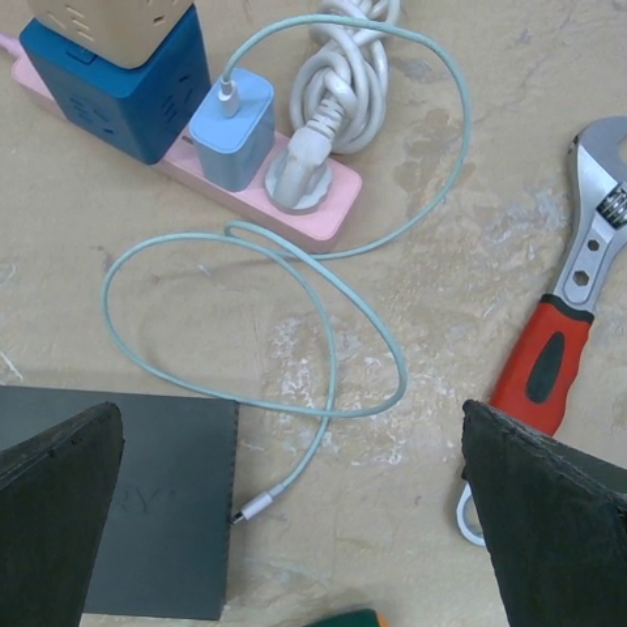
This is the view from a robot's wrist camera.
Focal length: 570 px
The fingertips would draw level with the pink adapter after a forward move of 15.2 cm.
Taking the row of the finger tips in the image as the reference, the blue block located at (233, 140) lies above it.
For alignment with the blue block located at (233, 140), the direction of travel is left.
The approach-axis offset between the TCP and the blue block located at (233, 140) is 15.2 cm.
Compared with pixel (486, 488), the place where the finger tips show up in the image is higher.
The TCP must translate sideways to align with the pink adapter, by 0.8 cm right.
